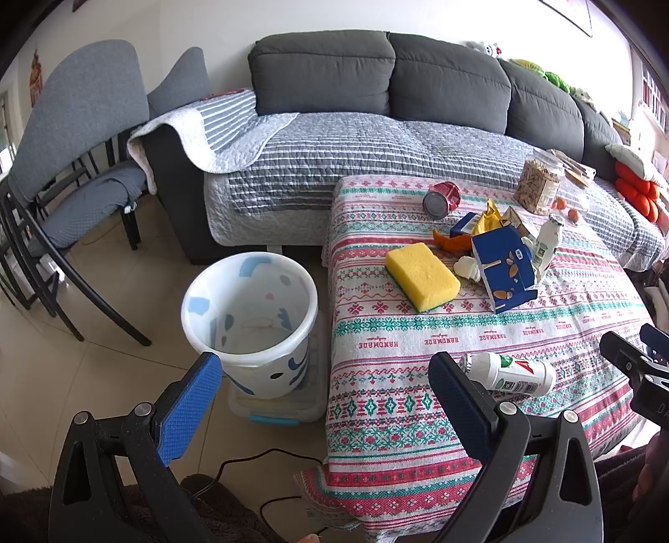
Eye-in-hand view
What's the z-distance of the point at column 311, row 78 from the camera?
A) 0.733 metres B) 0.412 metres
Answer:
A
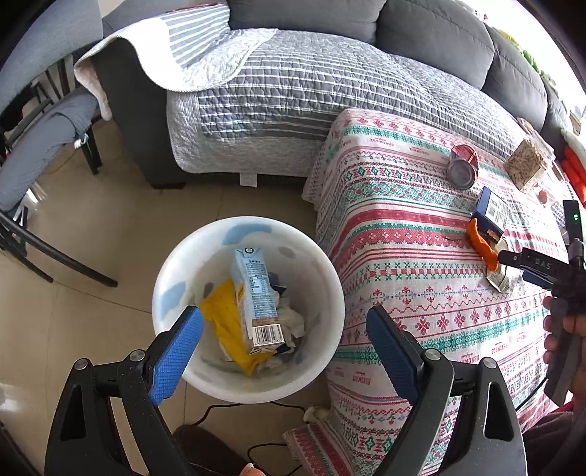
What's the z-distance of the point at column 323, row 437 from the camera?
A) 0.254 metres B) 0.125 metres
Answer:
A
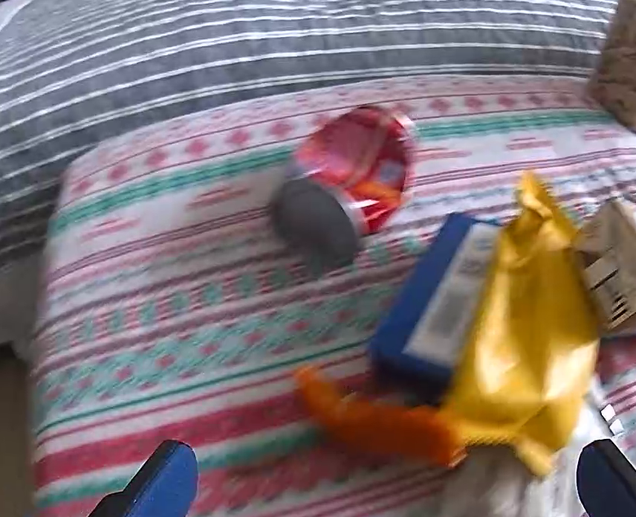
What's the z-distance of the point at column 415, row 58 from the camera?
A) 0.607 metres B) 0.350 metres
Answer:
B
